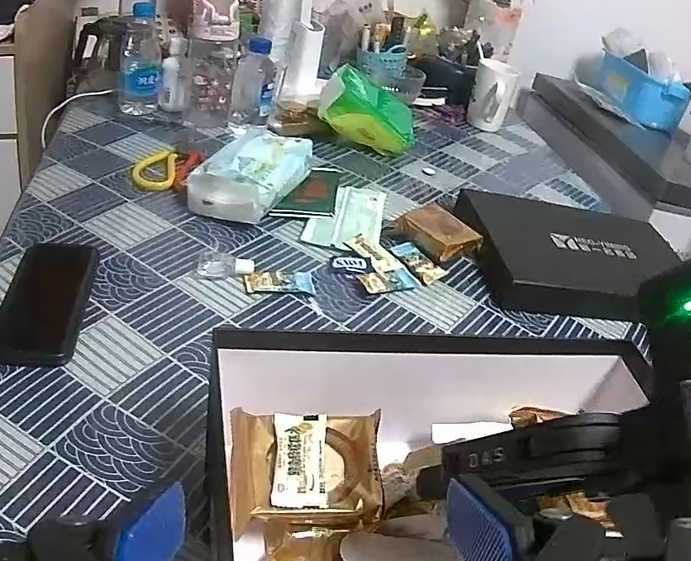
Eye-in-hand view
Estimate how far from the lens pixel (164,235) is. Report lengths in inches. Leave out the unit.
25.0
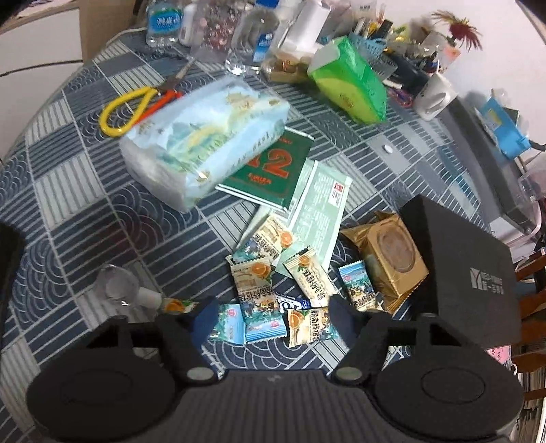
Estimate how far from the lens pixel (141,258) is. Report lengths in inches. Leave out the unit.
7.6
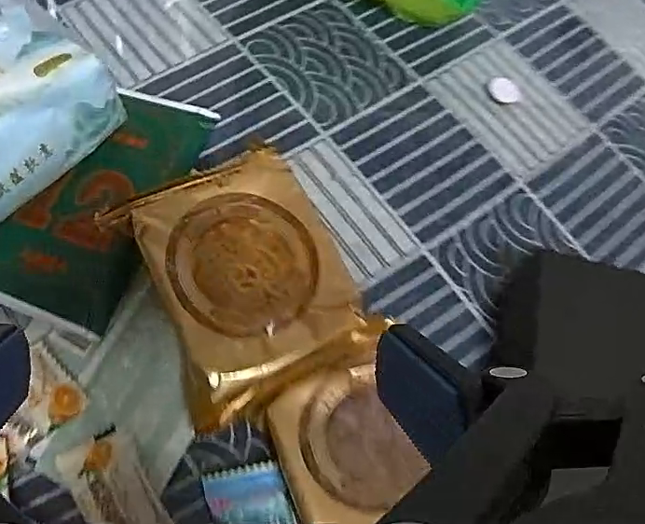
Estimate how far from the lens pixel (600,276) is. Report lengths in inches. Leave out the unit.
11.1
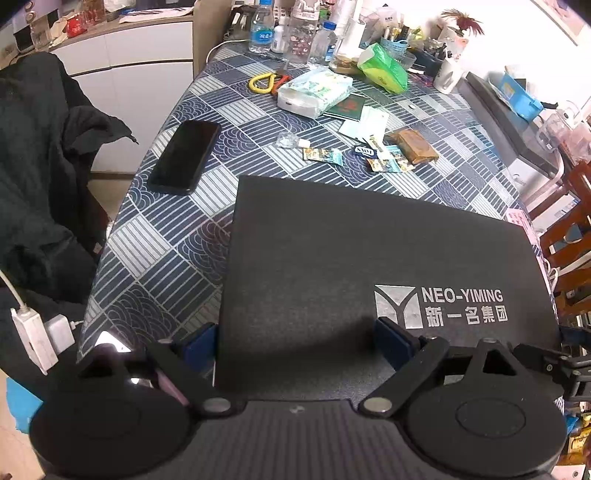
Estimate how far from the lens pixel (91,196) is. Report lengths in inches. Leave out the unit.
16.9
